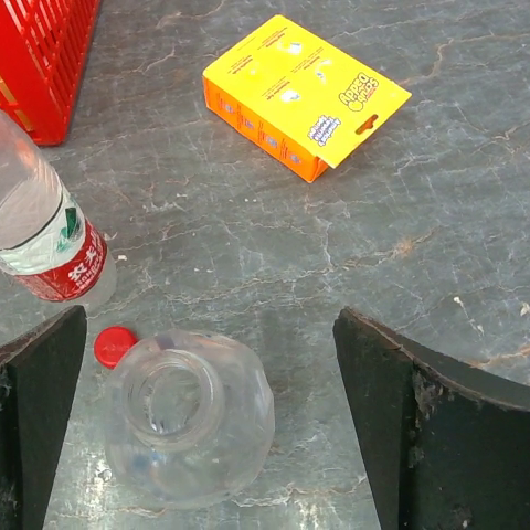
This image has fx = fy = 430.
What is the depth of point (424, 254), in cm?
34.3
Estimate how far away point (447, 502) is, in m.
0.080
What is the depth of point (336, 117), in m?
0.353
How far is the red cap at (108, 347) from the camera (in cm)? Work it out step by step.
Real size ≈ 3.1 cm
Edges: (97, 360), (126, 328)
Size in pixels = sqrt((126 - 97)^2 + (360 - 328)^2) = 43 px
Depth = focal length * real size / size in pixels = 430 * 3.1 / 43 = 31.0 cm
